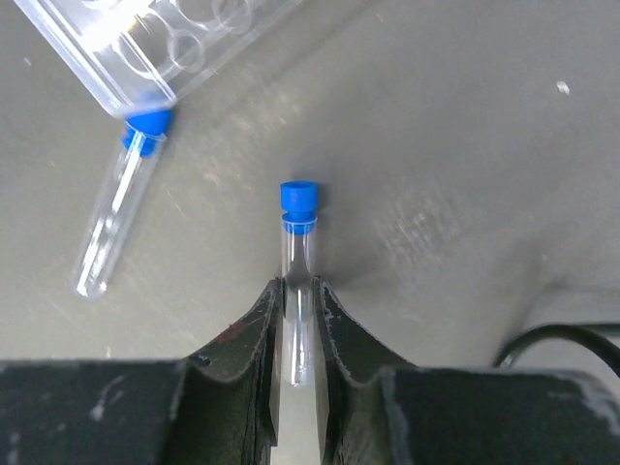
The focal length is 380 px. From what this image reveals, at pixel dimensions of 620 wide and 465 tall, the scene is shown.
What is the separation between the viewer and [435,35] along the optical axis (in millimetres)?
117

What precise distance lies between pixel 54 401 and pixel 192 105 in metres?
0.12

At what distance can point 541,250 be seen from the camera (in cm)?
14.1

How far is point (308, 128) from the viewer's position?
0.426ft

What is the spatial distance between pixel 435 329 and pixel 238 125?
4.40 inches

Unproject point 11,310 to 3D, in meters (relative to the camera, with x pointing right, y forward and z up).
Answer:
(-0.133, 0.167, -0.033)

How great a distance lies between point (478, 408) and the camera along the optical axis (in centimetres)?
3.2

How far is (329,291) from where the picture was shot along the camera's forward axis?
0.415 feet

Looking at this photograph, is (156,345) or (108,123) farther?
(156,345)

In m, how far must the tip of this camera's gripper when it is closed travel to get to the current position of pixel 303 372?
0.04

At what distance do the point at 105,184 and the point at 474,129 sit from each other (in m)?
0.13

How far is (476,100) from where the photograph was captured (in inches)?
4.84

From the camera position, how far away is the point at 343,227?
5.61 inches

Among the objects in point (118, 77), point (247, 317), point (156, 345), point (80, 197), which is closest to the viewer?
point (247, 317)

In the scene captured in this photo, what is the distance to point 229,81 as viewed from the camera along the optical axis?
12.5 centimetres

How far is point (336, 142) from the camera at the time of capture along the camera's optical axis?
0.13 m

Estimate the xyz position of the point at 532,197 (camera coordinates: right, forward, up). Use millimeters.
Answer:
(79, 134, 14)

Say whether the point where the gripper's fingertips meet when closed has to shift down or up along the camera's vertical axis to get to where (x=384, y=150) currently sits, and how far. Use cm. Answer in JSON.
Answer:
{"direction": "up", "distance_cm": 4.9}

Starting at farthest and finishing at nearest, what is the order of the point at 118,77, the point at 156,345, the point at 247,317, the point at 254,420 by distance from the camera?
1. the point at 156,345
2. the point at 118,77
3. the point at 247,317
4. the point at 254,420

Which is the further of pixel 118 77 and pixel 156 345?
pixel 156 345

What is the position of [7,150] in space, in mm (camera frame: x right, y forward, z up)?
(-112, 139, 32)

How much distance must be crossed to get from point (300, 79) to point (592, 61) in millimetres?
91

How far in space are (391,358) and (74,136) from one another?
13.2cm

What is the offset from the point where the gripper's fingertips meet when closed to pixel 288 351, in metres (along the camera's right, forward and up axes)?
(-0.005, 0.010, -0.028)

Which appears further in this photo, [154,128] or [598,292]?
[598,292]

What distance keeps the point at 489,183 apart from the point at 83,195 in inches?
5.91

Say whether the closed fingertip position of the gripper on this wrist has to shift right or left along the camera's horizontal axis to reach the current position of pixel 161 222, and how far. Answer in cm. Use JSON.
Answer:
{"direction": "left", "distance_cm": 5.4}
